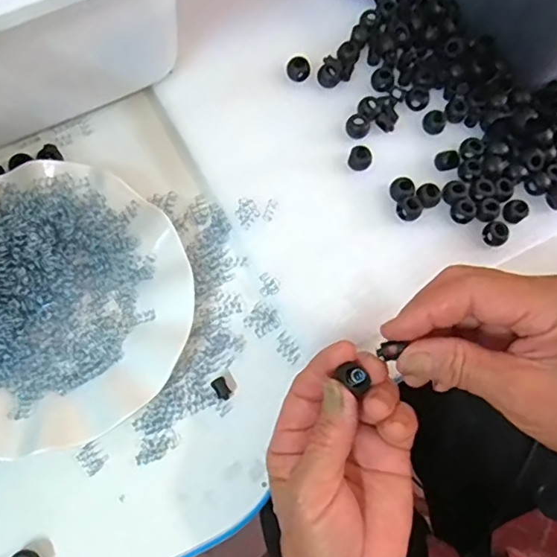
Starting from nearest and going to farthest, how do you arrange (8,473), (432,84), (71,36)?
(8,473), (71,36), (432,84)

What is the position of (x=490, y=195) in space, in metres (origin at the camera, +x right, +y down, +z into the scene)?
(0.155, -0.060, 0.411)

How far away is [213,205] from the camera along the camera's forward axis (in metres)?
0.398

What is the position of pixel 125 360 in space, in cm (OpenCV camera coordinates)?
(-9.6, 5.2, 33.9)

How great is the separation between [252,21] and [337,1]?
7.5 centimetres

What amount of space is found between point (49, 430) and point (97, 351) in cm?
5.6

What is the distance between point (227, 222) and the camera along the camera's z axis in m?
0.392

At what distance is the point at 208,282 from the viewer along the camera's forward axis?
0.376 metres

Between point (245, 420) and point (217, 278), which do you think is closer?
point (245, 420)

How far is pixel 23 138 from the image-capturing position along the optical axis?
39.1 centimetres

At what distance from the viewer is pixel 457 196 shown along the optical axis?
0.407 metres

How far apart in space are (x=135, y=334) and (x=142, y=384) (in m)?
0.036

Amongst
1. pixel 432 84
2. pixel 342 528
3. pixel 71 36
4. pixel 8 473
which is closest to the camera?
pixel 342 528

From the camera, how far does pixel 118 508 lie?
315mm

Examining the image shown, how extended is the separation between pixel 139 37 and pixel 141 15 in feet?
0.050

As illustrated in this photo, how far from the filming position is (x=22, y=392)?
0.324 m

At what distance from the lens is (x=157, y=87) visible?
1.403 ft

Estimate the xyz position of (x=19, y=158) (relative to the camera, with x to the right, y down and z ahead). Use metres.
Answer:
(-0.180, -0.082, 0.385)

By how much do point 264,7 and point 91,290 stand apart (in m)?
0.274

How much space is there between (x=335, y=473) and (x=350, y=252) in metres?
0.175

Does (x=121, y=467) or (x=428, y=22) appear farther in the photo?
(x=428, y=22)

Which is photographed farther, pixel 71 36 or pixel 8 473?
pixel 71 36

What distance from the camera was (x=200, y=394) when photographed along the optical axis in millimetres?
346
